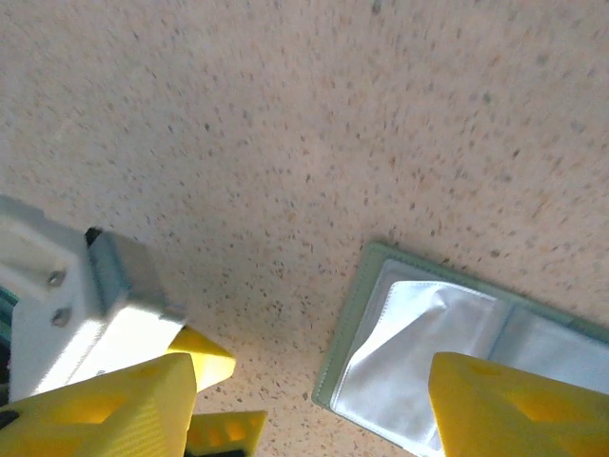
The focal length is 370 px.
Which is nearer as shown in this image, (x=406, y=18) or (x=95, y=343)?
(x=95, y=343)

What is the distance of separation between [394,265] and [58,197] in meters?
0.254

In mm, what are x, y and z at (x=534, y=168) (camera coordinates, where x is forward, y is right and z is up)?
(172, 107, 30)

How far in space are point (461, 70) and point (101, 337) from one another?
0.188 meters

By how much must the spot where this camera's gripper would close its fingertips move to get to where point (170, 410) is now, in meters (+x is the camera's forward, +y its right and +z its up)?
(-0.014, -0.030, -0.004)

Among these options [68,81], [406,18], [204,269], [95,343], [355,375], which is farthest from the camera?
[68,81]

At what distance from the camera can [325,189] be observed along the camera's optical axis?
208 mm

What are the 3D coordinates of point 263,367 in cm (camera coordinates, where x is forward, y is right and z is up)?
(23.7, -2.7, -8.6)

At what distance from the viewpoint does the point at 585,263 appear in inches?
6.68

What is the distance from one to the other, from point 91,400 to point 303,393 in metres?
0.176

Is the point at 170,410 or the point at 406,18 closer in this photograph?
the point at 170,410

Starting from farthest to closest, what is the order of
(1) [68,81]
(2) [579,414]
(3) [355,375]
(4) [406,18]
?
(1) [68,81]
(3) [355,375]
(4) [406,18]
(2) [579,414]

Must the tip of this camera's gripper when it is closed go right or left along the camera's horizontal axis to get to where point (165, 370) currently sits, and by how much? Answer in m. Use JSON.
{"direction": "left", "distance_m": 0.031}

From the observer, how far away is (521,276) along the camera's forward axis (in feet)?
0.589

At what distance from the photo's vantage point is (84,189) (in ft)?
0.890

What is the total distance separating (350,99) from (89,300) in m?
0.153

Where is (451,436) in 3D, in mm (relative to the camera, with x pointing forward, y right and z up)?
(80, 32, -44)

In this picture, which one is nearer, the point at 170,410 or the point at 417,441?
the point at 170,410

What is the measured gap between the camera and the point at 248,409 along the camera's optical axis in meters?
0.244

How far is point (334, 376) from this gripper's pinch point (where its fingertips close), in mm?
131

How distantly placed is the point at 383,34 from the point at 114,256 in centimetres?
16.3

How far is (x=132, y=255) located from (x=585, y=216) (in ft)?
0.630

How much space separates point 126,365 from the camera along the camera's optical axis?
5.11 inches

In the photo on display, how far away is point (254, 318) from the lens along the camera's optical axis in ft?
0.769

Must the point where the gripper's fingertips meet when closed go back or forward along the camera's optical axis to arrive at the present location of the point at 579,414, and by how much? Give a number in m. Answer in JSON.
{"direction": "back", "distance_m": 0.031}

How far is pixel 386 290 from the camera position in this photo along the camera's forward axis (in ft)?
0.658

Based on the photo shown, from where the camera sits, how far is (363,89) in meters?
0.194
